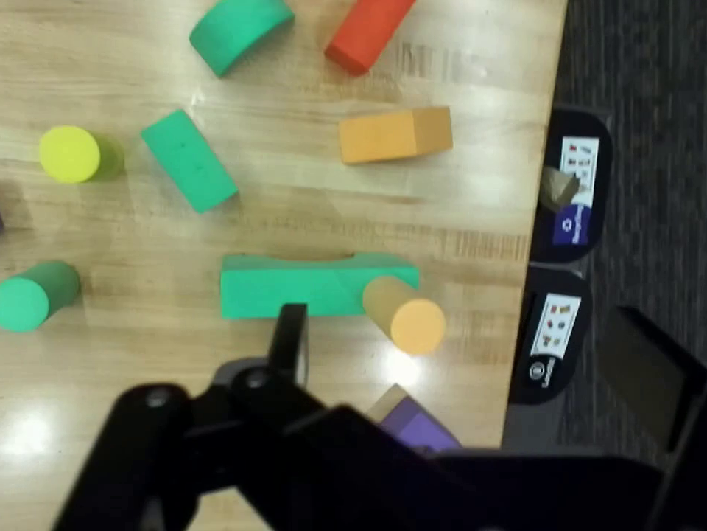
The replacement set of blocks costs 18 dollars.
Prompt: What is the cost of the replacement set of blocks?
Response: The replacement set of blocks costs 18 dollars.

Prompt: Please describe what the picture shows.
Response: The picture shows colored blocks of various shapes on a light wooden table, with a black gripper in the foreground and two dark bins with labels beside the table.

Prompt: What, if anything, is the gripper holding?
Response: The gripper does not appear to be holding anything.

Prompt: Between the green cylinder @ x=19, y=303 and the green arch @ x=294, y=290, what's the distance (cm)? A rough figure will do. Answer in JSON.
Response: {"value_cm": 19}

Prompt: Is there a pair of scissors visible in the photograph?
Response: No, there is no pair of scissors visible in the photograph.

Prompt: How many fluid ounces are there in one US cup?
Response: There are 8 fluid ounces in one US cup.

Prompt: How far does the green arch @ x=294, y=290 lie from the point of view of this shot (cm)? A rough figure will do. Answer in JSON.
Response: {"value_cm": 40}

